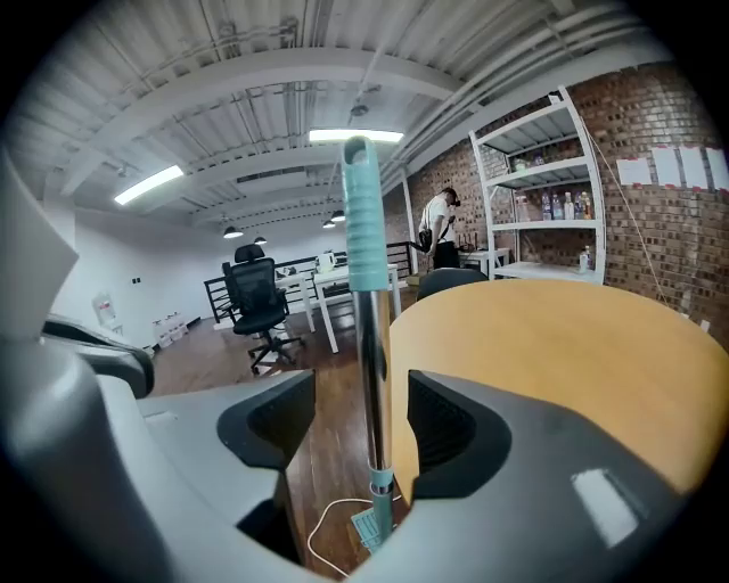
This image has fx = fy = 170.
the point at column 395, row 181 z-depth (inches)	145
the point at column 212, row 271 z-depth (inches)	157
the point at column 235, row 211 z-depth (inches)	148
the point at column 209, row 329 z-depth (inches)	112
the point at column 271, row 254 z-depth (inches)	191
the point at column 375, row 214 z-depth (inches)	4
